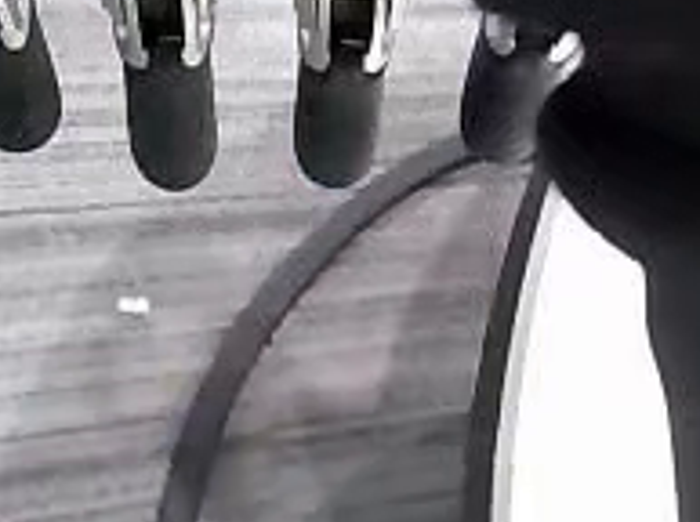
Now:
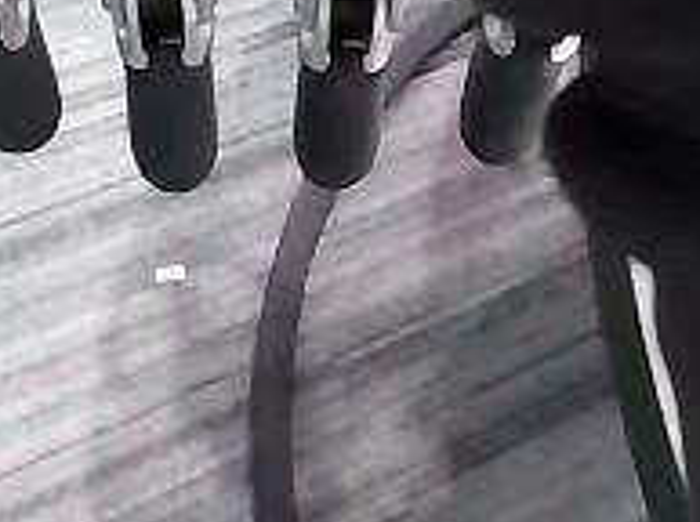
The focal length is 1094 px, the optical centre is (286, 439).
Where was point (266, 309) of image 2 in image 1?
[217, 364]
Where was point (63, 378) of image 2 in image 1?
out of view
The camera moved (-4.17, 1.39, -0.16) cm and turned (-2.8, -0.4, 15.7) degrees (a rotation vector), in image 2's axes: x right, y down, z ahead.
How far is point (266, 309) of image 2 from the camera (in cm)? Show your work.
In image 1: (217, 364)
Lens distortion: small
Corrected for the turn = (217, 364) rotated by (2.8, 0.4, -15.7) degrees = (199, 331)
Parallax in x = 199 − 266 = -67 px
Pixels from centre = 199 − 286 = -87 px
Depth = (focal length × move right − pixels from centre × move ahead) ÷ parallax = (1094 × (-4.17) − (-87) × (-0.16)) ÷ (-67) = (-4561.98 − 13.92) ÷ (-67) = -4575.9 ÷ (-67) = 68.3 cm
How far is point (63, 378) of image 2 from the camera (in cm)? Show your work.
In image 1: out of view, so can't triangulate
Estimated depth ≈ 64.5 cm
